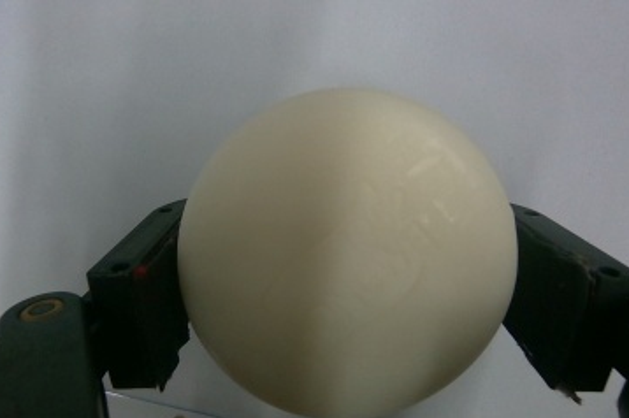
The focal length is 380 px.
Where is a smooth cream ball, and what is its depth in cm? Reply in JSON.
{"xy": [347, 243], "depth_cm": 6.7}
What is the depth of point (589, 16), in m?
0.096
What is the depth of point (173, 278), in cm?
7.6
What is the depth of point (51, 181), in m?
0.107
